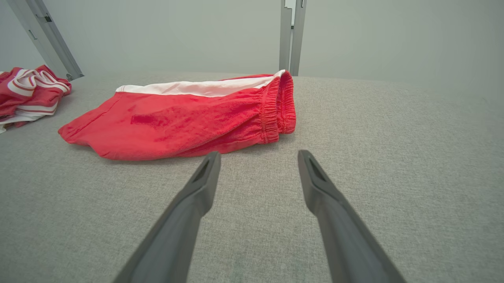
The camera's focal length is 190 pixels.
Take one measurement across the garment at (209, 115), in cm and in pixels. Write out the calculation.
Physical size ~ 33.0 cm
Opposite edges: (58, 130), (294, 108)
Size in the image = sqrt((294 - 58)**2 + (130 - 108)**2) = 237 px
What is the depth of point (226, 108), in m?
0.222
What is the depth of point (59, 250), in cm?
18.2
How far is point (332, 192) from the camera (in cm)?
7.8
